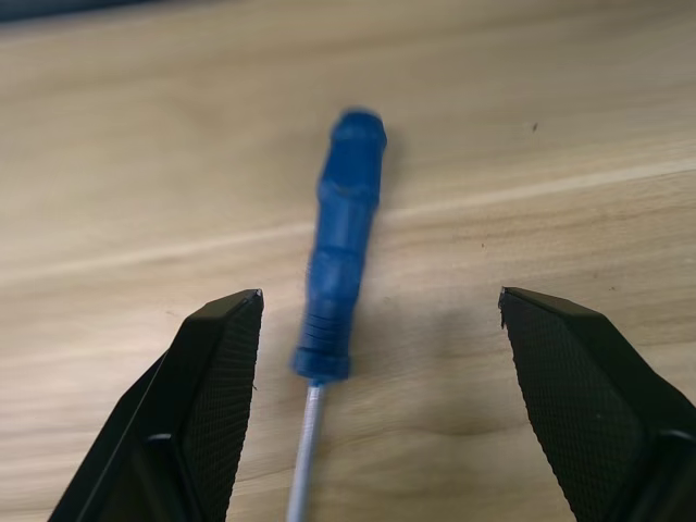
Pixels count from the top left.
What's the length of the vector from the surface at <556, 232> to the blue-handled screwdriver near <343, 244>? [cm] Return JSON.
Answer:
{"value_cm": 7.6}
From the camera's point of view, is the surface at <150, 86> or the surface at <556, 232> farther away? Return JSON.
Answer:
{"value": "surface at <150, 86>"}
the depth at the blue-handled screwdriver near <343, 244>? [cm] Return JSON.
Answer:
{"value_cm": 13.7}
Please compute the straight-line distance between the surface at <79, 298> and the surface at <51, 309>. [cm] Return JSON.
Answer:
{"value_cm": 1.1}
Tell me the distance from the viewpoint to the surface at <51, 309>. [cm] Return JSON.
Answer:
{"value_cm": 15.4}
